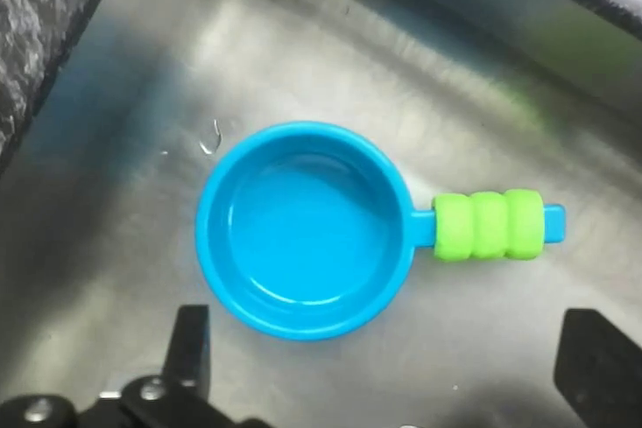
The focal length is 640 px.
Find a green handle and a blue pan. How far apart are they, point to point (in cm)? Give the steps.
Green handle: pixel (490, 225), depth ≈ 32.0 cm
Blue pan: pixel (306, 232), depth ≈ 37.8 cm
Gap in the image plane ≈ 8.8 cm
Depth gap = 37.8 - 32.0 = 5.8 cm
Total distance = √(gap in the image plane² + depth gap²) = √(8.8² + 5.8²) = 10.5 cm
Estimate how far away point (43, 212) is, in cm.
34.4
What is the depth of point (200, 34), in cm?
36.5
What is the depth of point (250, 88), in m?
0.38
